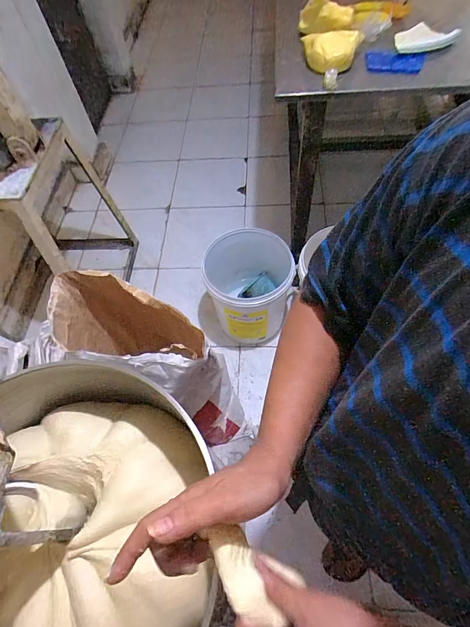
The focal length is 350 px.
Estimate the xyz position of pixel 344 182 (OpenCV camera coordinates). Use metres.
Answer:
(0.347, -0.417, 1.107)

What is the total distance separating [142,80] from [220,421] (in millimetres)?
2267

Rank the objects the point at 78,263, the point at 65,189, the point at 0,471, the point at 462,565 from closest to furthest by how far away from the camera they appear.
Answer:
the point at 462,565, the point at 0,471, the point at 78,263, the point at 65,189

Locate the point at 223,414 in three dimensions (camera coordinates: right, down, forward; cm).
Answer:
(-3.9, 33.7, 116.4)

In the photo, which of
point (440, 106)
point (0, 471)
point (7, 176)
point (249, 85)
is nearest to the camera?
point (0, 471)

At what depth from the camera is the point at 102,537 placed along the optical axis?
543 millimetres

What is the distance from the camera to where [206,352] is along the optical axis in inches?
25.51

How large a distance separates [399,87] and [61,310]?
0.892m

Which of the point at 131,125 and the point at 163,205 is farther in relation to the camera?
the point at 131,125

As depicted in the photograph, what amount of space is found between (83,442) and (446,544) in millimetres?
551

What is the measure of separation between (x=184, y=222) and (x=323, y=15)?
1.256 meters

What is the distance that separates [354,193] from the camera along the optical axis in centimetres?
115.4

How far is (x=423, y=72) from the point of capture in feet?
2.535

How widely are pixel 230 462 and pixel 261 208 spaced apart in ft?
4.270

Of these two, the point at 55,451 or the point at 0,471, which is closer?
the point at 0,471

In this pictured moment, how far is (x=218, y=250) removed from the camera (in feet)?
4.243

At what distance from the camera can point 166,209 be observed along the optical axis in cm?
192.0

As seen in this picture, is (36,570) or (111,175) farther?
(111,175)

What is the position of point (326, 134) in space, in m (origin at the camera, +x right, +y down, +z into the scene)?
(0.248, -0.487, 0.951)

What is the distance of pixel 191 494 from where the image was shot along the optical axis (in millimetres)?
276

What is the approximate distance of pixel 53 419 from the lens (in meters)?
0.634

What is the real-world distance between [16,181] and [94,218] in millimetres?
1076

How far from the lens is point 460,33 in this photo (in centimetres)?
79.2
